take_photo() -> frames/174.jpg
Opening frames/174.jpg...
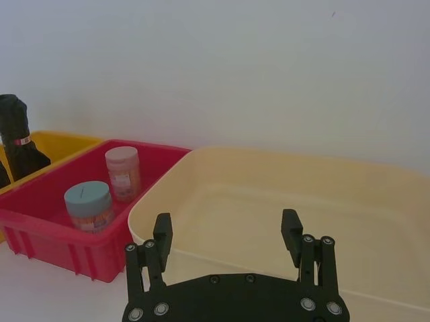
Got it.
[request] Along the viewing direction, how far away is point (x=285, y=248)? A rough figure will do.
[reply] Point (x=285, y=248) appears at a camera distance of 35 centimetres.
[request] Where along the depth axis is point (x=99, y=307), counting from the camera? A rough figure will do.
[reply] The distance between the lens and point (x=99, y=307) is 28 centimetres.
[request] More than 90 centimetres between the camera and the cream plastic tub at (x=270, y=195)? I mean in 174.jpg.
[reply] No.
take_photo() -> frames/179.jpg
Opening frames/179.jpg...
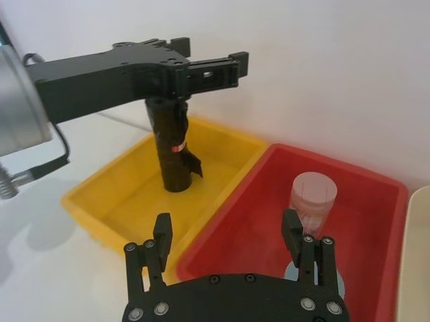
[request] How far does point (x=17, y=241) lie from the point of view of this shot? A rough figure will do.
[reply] From the look of it, point (x=17, y=241) is 38 centimetres from the camera.
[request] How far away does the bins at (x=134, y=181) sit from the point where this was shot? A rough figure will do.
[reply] The z-distance from the camera to the bins at (x=134, y=181) is 43 centimetres.
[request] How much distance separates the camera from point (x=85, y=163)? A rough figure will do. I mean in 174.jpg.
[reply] Looking through the camera, point (x=85, y=163) is about 45 centimetres away.
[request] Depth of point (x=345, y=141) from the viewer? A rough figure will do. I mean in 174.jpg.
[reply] The photo places point (x=345, y=141) at a depth of 43 centimetres.
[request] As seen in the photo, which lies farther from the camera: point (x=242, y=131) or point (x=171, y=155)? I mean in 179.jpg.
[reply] As for point (x=242, y=131) and point (x=171, y=155), the farther away is point (x=242, y=131).
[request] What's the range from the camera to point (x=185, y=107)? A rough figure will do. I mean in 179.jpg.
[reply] The z-distance from the camera to point (x=185, y=107) is 34 centimetres.
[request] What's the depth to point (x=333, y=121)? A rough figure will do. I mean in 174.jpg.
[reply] Seen from the camera, point (x=333, y=121) lies at a depth of 42 centimetres.
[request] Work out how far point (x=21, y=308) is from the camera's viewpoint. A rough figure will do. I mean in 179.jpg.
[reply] The distance from the camera to point (x=21, y=308) comes out to 31 centimetres.
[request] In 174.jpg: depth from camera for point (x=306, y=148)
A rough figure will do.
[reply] The photo places point (x=306, y=148) at a depth of 45 centimetres.
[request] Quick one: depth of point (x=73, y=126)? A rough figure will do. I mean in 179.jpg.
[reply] The distance between the lens and point (x=73, y=126) is 61 centimetres.
